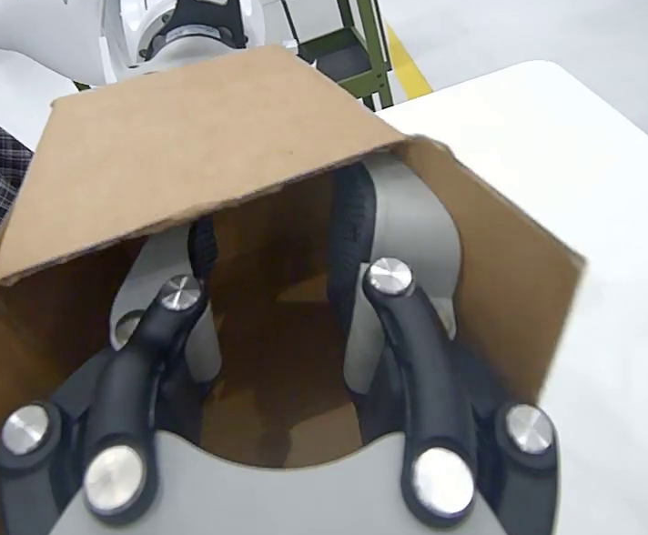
Along the camera's viewing axis, the carton located at (206, 146) is 0.096 meters out.
Judging by eye, the spot at pixel (109, 370) is 0.074 meters from the camera.
Given the spot at pixel (621, 258) and the spot at pixel (422, 508), the farther one from the lens is the spot at pixel (621, 258).
In the real scene, the spot at pixel (408, 364) and the carton located at (206, 146) are separated by 0.062 meters, point to point.
Measured from the camera, the farther of the spot at pixel (430, 41) and the spot at pixel (183, 167) is the spot at pixel (430, 41).
The direct distance between the spot at pixel (183, 167) and the spot at pixel (430, 41) works out to 1.906 meters.
In camera coordinates, the spot at pixel (72, 247) has a depth of 0.078 meters.
In camera coordinates, the spot at pixel (408, 364) has a depth of 0.076 meters.
